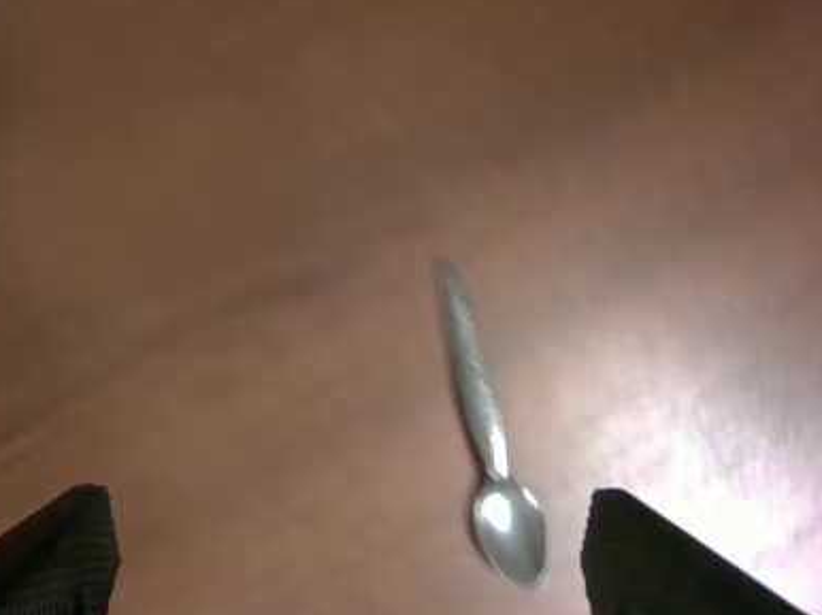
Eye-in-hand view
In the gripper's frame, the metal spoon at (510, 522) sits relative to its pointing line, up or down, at 13.8 cm down.
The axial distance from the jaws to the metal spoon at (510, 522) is 14.0 cm.
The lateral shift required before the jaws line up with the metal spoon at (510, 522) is 6.8 cm to the right.
